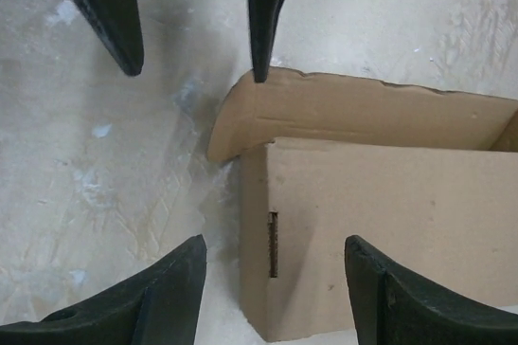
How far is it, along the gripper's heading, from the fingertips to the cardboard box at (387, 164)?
Something like 49mm.
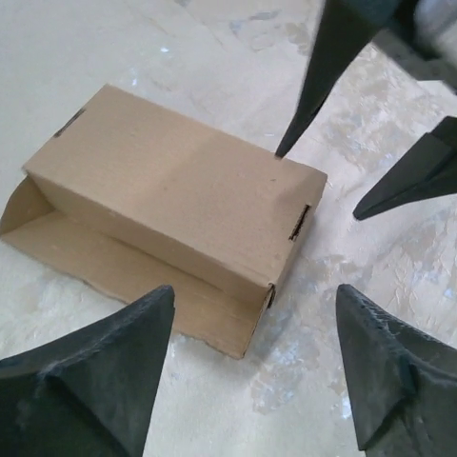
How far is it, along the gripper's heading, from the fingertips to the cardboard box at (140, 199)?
Something like 90mm.
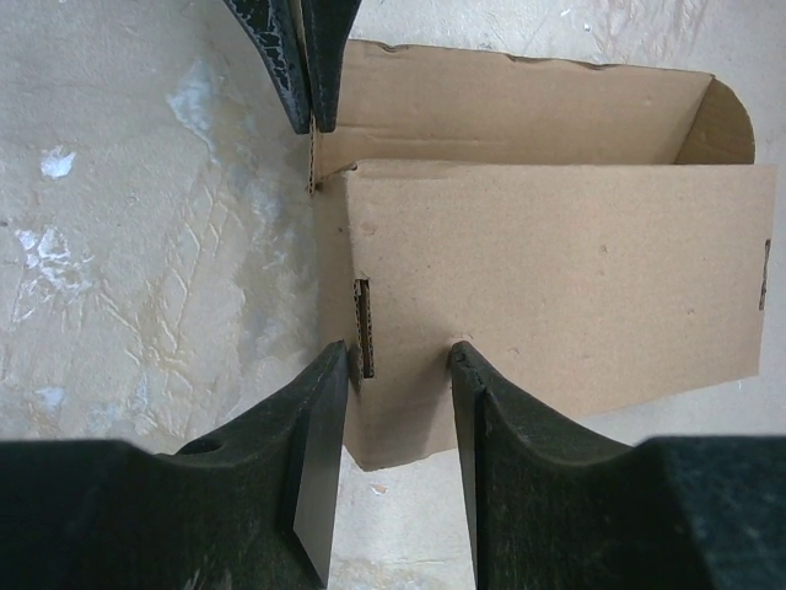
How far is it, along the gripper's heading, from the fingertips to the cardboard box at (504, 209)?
Something like 34mm.
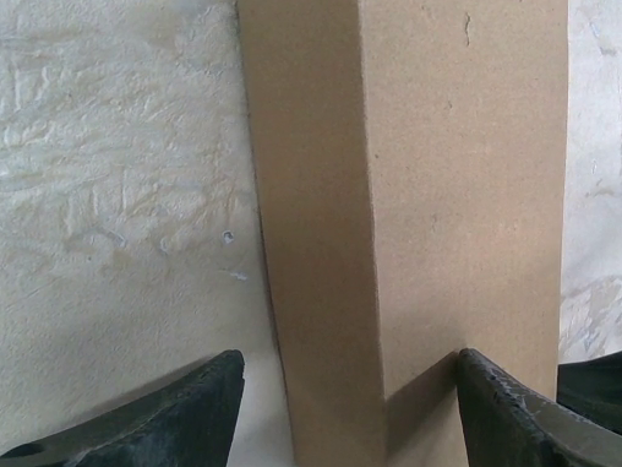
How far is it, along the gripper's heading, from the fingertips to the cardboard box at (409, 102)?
Something like 30mm.
